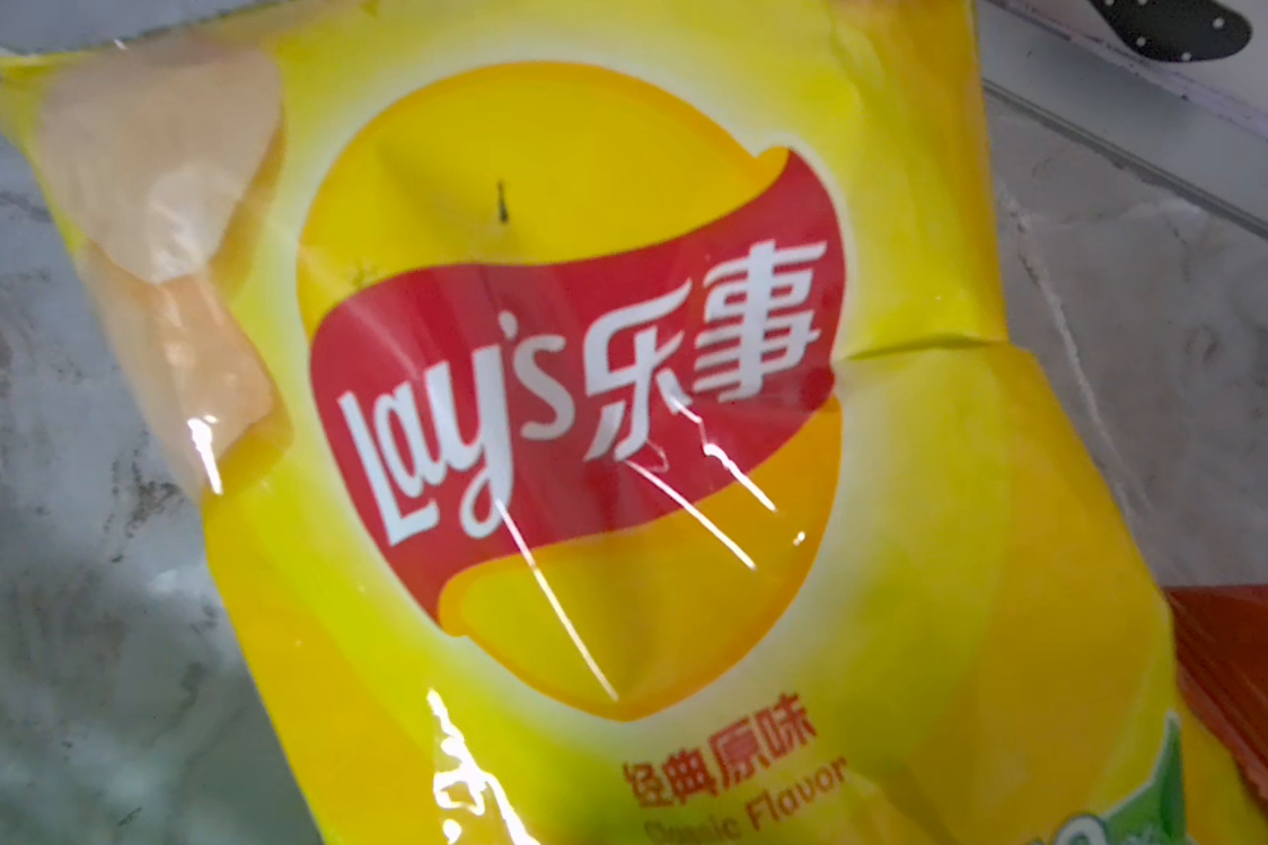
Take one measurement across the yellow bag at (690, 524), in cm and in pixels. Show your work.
Actual size ≈ 12.5 cm
Edge pixels: (255, 674), (1054, 400)
Size in pixels = √((1054 − 255)² + (674 − 400)²) = 845 px
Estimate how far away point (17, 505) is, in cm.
19.2
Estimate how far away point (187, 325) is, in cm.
10.5
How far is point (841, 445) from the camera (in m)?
0.09
